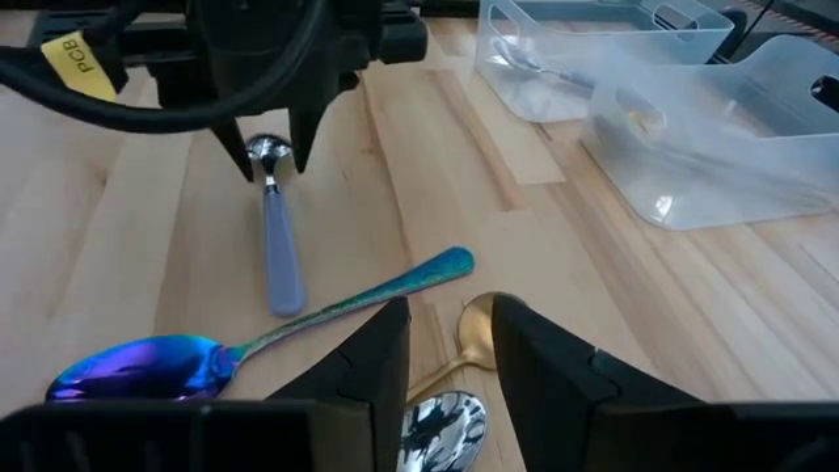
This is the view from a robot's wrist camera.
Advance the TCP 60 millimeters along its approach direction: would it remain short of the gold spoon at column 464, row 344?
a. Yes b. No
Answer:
a.
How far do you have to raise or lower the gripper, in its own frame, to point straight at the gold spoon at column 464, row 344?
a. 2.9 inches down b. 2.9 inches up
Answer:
a.
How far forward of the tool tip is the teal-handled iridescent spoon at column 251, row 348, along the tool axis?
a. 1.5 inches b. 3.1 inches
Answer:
b.
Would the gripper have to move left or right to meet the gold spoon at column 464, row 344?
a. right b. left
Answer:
a.
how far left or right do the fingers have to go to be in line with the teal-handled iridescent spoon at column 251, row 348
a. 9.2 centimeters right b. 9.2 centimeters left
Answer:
b.
